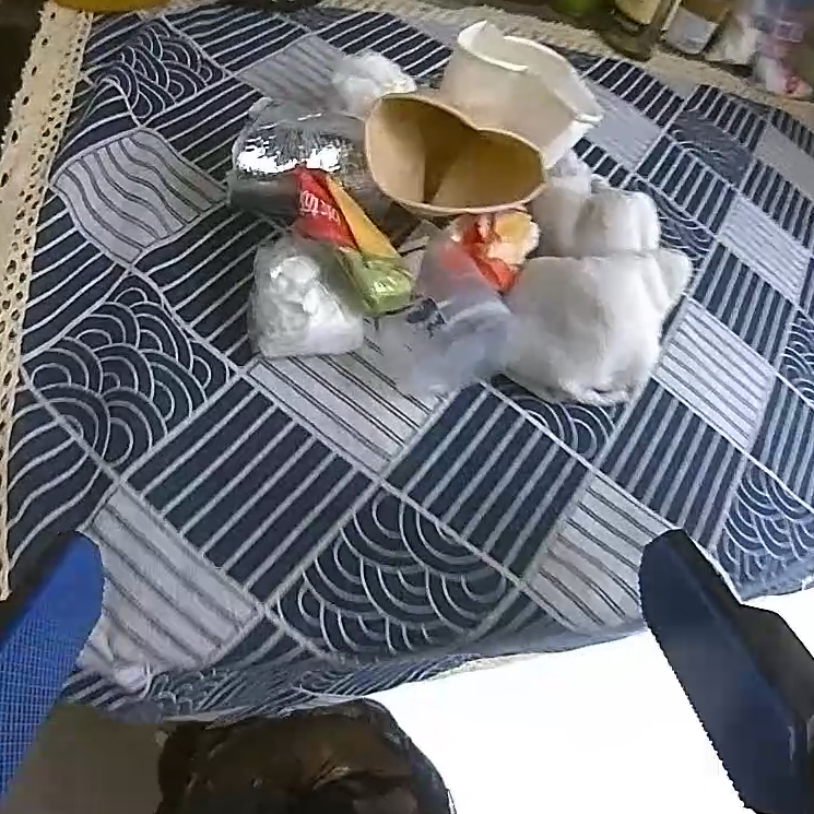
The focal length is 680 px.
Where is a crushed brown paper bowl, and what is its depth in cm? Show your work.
Location: (429, 162)
Opposite edges: (366, 129), (527, 201)
Span in pixels = √((527 − 366)² + (201 − 129)²) = 176 px
Actual span ≈ 8.0 cm
Depth = focal length × actual span / span in pixels = 680 × 8.0 / 176 = 30.9 cm
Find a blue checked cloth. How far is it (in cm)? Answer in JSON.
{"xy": [303, 531], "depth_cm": 26.3}
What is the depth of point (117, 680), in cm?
22.9
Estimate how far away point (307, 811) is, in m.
0.57
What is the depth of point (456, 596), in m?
0.26
